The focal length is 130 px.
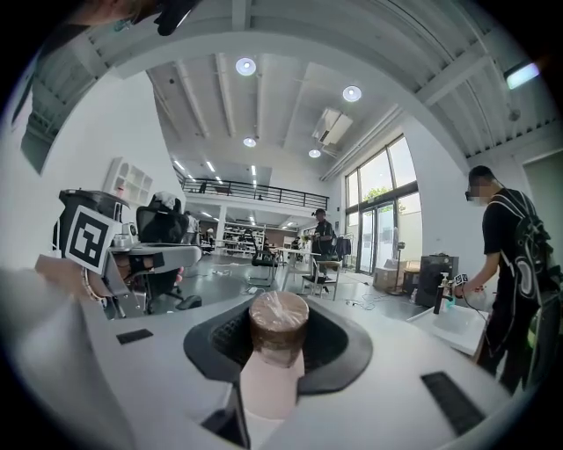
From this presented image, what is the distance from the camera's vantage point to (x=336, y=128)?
419.5 cm

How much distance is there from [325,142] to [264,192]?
378.2cm

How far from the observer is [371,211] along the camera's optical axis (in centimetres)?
452.6

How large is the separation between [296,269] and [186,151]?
8.55 meters

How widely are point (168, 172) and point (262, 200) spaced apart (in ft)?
13.65

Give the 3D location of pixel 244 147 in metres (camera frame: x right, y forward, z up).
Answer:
(-2.097, 6.551, 4.480)

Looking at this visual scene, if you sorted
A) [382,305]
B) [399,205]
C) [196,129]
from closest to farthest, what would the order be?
[382,305] → [399,205] → [196,129]

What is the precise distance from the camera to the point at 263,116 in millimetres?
4950

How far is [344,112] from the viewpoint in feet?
12.46

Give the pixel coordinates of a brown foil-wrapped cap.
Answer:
(279, 326)

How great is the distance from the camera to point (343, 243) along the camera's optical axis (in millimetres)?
5241

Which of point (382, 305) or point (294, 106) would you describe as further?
point (294, 106)

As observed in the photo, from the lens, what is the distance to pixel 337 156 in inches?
232.12

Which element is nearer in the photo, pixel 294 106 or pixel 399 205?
pixel 399 205

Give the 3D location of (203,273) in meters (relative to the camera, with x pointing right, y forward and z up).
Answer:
(-1.740, 2.616, -1.026)

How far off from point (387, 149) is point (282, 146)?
17.002 ft

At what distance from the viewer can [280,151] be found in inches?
271.67

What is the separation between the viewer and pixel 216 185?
6.48 m
